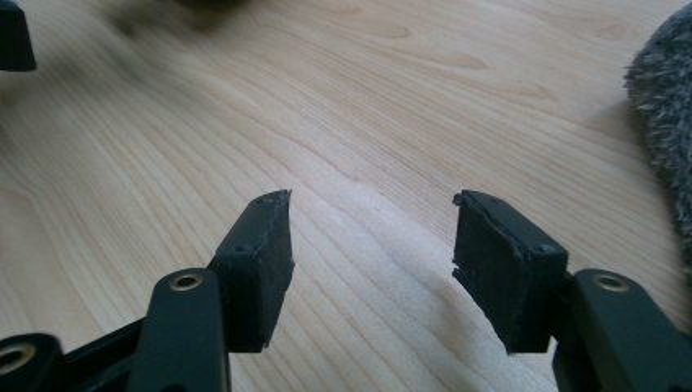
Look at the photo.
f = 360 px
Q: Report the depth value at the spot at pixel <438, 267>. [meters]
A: approximately 0.133 meters
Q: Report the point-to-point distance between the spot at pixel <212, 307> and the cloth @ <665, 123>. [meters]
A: approximately 0.163 meters
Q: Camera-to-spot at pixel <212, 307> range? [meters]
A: approximately 0.060 meters
